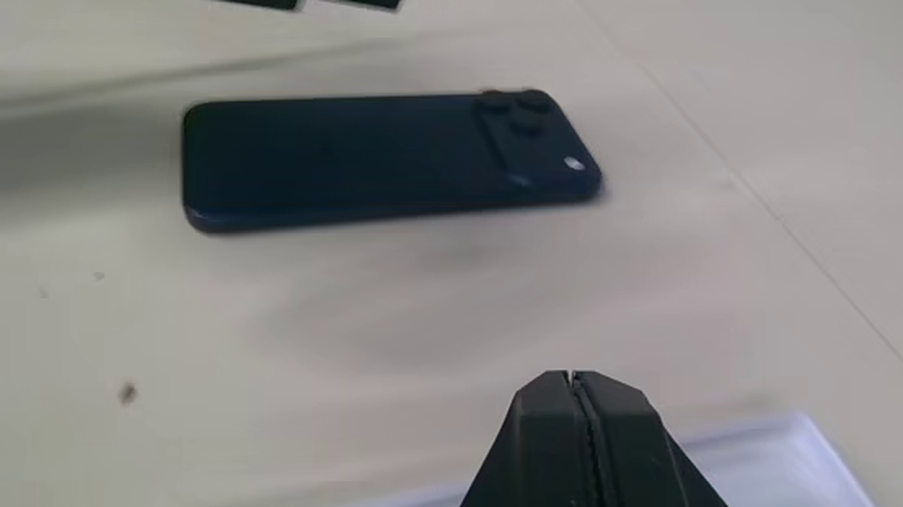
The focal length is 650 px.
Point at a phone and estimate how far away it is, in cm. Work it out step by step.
Location: (245, 178)
Endpoints: (183, 168), (589, 153)
Size in the image = sqrt((589 - 183)^2 + (168 - 153)^2) = 406 px
Real size: about 15.7 cm
Depth = focal length * real size / size in the image = 650 * 15.7 / 406 = 25.1 cm
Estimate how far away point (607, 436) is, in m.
0.073
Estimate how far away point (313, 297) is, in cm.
21.8
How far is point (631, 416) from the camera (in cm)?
7.7
